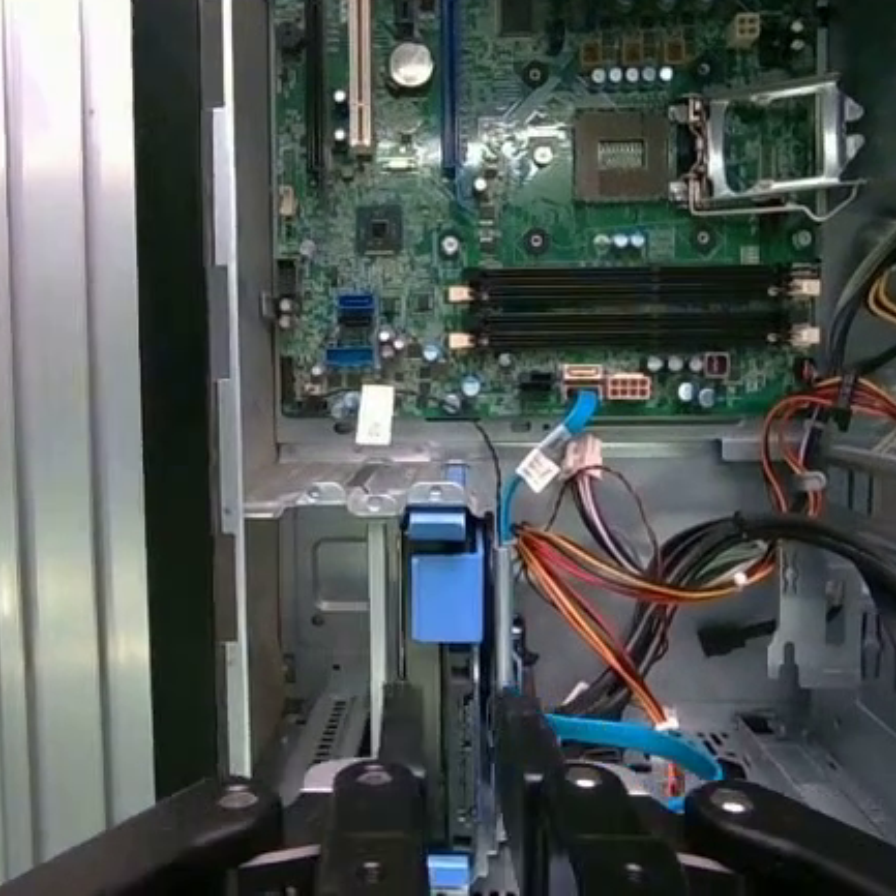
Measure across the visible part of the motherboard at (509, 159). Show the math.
Real span ≈ 24.7 cm
Edges: (277, 161), (848, 158)
Apparent span = sqrt((848 - 277)^2 + (161 - 158)^2) = 571 px
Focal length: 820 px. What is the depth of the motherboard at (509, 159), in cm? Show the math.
Distance from the camera = focal length * real span / apparent span = 820 * 24.7 / 571 = 35.5 cm
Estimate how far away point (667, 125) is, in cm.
36.3
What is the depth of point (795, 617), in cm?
33.0
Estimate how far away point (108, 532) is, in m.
0.41
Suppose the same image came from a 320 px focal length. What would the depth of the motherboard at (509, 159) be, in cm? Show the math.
Distance from the camera = focal length * real span / apparent span = 320 * 24.7 / 571 = 13.8 cm
